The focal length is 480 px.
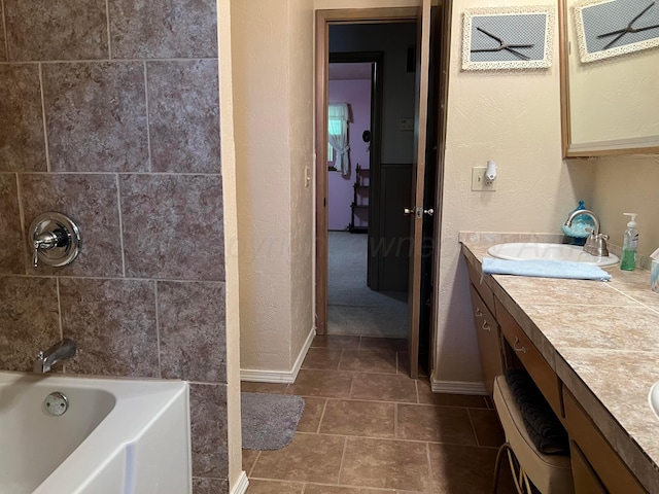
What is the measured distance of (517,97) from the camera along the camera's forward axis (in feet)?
7.16

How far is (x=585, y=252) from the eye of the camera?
1.99m

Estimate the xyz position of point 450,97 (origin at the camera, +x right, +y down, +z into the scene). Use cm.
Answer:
(57, -70, 223)

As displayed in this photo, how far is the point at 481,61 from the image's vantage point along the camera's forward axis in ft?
7.11

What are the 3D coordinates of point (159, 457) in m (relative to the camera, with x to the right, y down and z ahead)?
(-0.46, 0.56, 1.28)

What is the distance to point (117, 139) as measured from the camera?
1.35 m

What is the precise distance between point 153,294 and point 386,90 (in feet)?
9.94

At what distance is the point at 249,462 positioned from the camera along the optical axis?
1.89m

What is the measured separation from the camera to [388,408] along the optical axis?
2316mm

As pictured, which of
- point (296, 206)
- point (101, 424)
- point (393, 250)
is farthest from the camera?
point (393, 250)

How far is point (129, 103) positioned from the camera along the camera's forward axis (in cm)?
134

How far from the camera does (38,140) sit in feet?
4.50

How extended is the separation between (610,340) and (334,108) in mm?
7085

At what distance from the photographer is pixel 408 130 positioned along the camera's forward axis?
392 cm

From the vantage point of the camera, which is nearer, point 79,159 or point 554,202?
point 79,159

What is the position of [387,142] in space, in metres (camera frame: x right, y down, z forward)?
(0.48, -0.87, 3.96)

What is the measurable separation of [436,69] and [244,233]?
132cm

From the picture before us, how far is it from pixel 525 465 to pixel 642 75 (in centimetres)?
137

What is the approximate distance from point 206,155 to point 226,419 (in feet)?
2.63

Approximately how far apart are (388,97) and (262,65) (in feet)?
6.01

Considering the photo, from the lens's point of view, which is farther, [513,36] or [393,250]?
[393,250]

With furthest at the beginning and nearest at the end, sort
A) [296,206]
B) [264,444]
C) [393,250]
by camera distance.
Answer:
[393,250] > [296,206] > [264,444]
